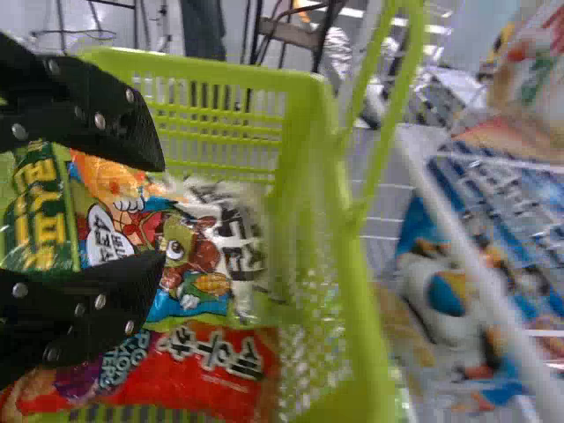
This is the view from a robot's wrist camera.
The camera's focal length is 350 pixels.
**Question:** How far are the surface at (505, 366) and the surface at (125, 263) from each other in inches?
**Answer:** That's roughly 14.1 inches.

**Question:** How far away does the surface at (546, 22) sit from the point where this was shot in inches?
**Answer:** Somewhere near 12.9 inches.

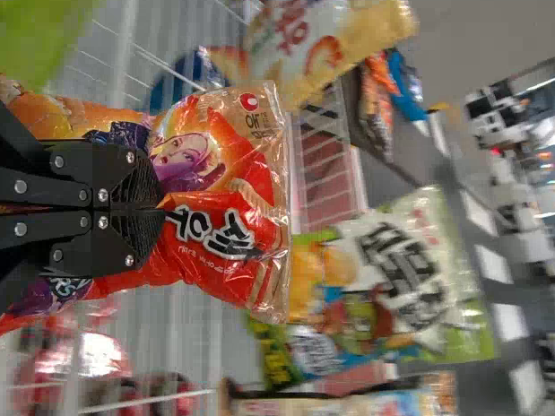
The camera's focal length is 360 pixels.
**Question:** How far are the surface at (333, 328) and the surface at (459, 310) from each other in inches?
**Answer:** That's roughly 4.5 inches.

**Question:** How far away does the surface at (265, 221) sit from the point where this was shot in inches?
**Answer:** Somewhere near 7.7 inches.

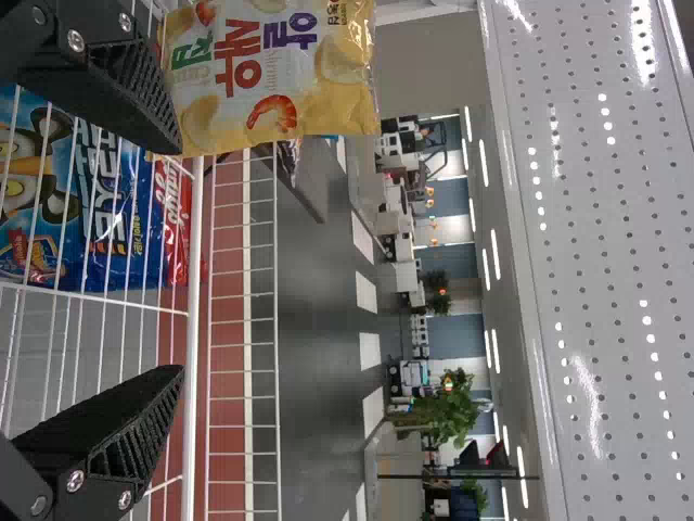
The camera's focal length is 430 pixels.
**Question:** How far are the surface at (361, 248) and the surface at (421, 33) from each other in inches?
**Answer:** That's roughly 176.2 inches.

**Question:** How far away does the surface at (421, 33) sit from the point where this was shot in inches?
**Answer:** Somewhere near 69.2 inches.

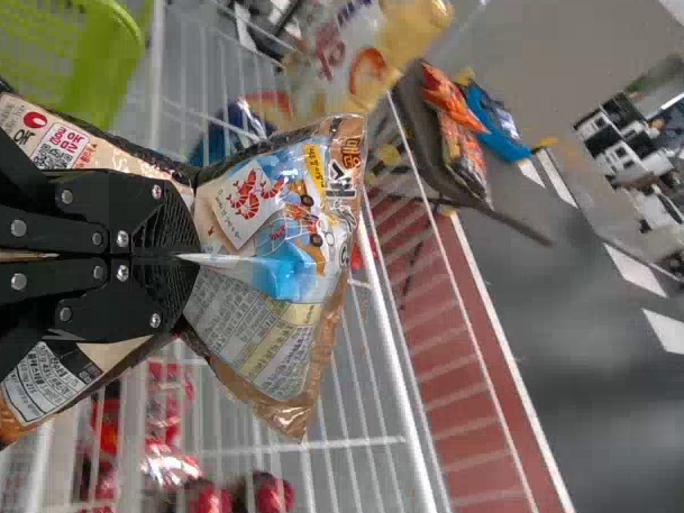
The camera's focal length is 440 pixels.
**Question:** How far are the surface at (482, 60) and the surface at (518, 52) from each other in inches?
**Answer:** That's roughly 5.7 inches.

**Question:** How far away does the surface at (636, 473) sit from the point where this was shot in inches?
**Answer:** Somewhere near 111.1 inches.

